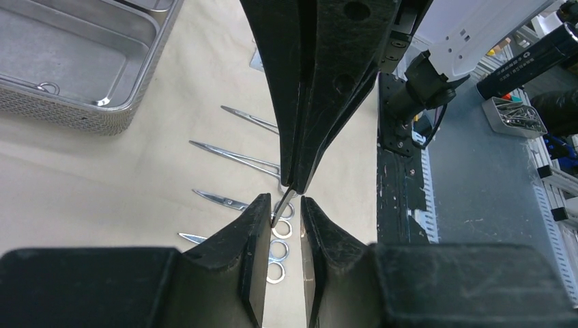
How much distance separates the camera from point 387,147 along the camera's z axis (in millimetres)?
530

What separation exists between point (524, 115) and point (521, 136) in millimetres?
54

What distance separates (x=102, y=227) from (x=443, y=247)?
345 millimetres

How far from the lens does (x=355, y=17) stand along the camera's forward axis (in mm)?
86

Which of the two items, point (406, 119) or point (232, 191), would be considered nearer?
point (232, 191)

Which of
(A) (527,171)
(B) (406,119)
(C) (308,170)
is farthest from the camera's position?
(A) (527,171)

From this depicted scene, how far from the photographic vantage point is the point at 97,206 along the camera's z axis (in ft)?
1.009

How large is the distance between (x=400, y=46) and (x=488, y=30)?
0.360 metres

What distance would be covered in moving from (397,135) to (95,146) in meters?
0.474

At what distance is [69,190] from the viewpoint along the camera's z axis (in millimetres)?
303

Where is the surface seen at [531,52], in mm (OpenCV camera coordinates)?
(559, -257, 672)

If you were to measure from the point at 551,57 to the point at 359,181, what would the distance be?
568 millimetres

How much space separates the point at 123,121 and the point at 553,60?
2.835ft

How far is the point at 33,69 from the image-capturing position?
33.2cm

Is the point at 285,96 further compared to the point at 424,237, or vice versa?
the point at 424,237

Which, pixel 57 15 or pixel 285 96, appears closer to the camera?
pixel 285 96

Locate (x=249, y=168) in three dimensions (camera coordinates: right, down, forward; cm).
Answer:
(-5.4, 0.6, 40.3)

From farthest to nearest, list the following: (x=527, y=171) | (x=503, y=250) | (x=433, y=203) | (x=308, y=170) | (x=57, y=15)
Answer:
(x=527, y=171) > (x=433, y=203) > (x=57, y=15) > (x=308, y=170) > (x=503, y=250)

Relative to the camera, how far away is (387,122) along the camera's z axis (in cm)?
55.7

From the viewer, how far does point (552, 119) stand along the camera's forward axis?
2.460 m

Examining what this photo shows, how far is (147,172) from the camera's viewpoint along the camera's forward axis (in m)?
0.344

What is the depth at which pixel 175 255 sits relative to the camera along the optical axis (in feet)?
0.111

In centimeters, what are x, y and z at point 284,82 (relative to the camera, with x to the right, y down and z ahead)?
(-0.2, -3.4, 12.2)
